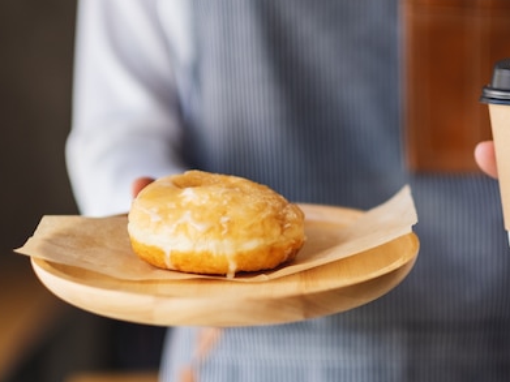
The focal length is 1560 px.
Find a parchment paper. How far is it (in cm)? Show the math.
Location: (125, 264)
Endpoints: (16, 252), (411, 228)
Span in the image = √((411 − 16)² + (252 − 228)²) = 396 px
Real span ≈ 22.8 cm
Depth = focal length × real span / span in the image = 1560 × 22.8 / 396 = 89.8 cm
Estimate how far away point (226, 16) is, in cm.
117.7
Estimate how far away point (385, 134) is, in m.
1.192
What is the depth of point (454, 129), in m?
1.192
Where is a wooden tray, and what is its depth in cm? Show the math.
Location: (240, 296)
Endpoints: (58, 296), (407, 273)
Span in the image = √((407 − 58)² + (296 − 273)²) = 350 px
Real span ≈ 18.0 cm
Depth = focal length × real span / span in the image = 1560 × 18.0 / 350 = 80.2 cm
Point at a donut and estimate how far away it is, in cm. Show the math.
Location: (214, 224)
Endpoints: (128, 219), (303, 231)
Span in the image = √((303 − 128)² + (231 − 219)²) = 175 px
Real span ≈ 9.9 cm
Depth = focal length × real span / span in the image = 1560 × 9.9 / 175 = 88.3 cm
